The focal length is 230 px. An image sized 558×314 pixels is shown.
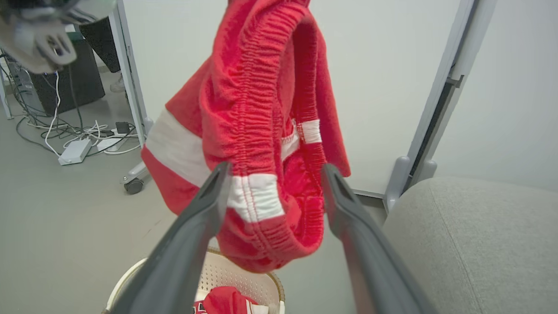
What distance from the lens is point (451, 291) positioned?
264 mm

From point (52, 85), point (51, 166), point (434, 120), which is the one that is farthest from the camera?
point (52, 85)

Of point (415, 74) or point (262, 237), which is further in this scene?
point (415, 74)

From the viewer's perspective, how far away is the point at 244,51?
0.099m

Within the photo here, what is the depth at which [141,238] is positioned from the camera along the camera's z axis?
0.680 metres

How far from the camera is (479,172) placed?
68.2 cm

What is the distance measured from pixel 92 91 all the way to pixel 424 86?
2286 mm

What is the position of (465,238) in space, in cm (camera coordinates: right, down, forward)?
(26.0, 11.4, 30.5)

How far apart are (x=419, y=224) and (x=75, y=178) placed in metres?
1.229

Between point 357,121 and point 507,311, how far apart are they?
0.559m

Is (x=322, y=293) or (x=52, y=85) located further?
(x=52, y=85)

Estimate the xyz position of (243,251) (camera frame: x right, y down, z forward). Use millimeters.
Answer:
(-17, 46, 108)

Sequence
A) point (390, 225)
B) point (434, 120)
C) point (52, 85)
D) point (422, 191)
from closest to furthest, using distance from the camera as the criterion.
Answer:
point (422, 191) < point (390, 225) < point (434, 120) < point (52, 85)

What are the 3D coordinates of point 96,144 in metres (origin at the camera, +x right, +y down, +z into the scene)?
(-0.973, -0.069, 1.161)

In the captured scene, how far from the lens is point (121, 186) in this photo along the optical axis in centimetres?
88.9

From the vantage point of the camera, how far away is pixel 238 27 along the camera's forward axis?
102mm

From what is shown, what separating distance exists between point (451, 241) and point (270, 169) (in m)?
0.346

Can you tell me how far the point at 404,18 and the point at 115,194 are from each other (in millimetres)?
1103

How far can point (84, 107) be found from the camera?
1.681 metres

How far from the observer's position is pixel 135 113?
104.0cm

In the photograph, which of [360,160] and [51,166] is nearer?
[360,160]

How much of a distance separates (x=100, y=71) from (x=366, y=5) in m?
2.713

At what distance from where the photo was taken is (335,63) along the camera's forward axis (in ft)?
2.093
